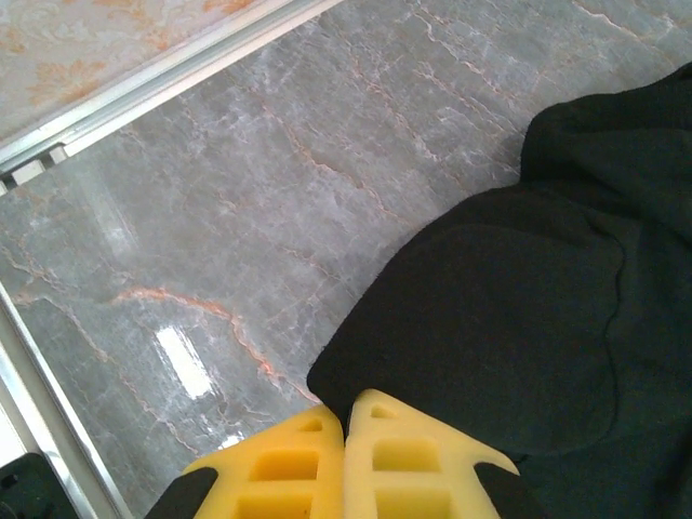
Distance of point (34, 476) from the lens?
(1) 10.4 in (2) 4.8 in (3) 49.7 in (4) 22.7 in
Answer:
(1) 10.4 in
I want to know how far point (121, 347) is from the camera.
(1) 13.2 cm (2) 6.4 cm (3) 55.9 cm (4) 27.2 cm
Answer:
(4) 27.2 cm
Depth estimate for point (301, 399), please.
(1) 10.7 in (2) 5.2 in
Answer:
(1) 10.7 in
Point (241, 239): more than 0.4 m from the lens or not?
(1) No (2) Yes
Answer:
(1) No
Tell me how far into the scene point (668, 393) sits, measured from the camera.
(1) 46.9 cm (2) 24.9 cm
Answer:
(2) 24.9 cm
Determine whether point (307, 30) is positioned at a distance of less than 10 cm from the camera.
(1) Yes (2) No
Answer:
(2) No
